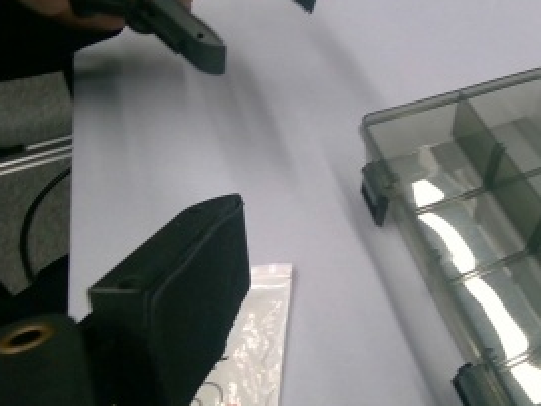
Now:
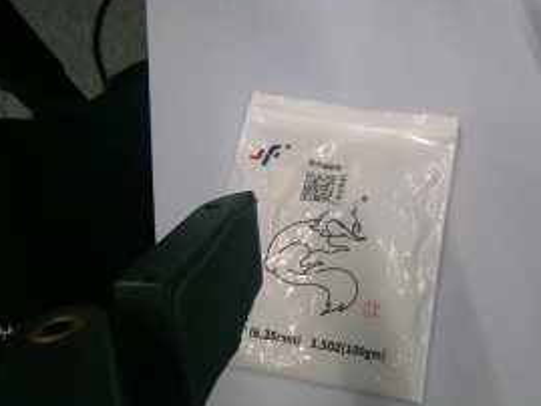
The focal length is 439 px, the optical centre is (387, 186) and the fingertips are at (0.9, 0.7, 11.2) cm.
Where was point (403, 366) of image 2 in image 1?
out of view
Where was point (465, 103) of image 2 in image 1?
[297, 254]
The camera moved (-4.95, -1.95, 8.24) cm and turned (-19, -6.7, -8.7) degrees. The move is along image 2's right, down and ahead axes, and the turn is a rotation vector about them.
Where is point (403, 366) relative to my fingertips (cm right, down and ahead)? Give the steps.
In image 1: out of view, so can't triangulate
Depth ≈ 13.7 cm
Right of the camera = (x - centre x) * depth / focal length = (403 - 387) * 13.7 / 439 = 0.5 cm
Down from the camera = (y - centre y) * depth / focal length = (366 - 186) * 13.7 / 439 = 5.6 cm
From the fingertips = (right, down, depth) - fingertips = (0.5, 5.6, 13.7) - (0.9, 0.7, 11.2) = (-0.4, 4.9, 2.5) cm
Between the fingers? no
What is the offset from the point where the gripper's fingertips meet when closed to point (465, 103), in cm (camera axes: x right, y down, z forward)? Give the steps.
In image 1: (297, 254)
Lens distortion: small
Corrected for the turn = (297, 254) rotated by (19, 6.7, 8.7) degrees = (351, 97)
Shift in x = 351 - 465 = -114 px
Pixels from centre = 351 - 387 = -36 px
Depth = (focal length * move right - pixels from centre * move ahead) / shift = (439 * (-4.95) - (-36) * 8.24) / (-114) = (-2173.05 - (-296.64)) / (-114) = -1876.41 / (-114) = 16.5 cm
Right of the camera = (x - centre x) * depth / focal length = (465 - 387) * 16.5 / 439 = 2.9 cm
Down from the camera = (y - centre y) * depth / focal length = (103 - 186) * 16.5 / 439 = -3.1 cm
From the fingertips = (right, down, depth) - fingertips = (2.9, -3.1, 16.5) - (0.9, 0.7, 11.2) = (2.0, -3.8, 5.3) cm
Between the fingers? no
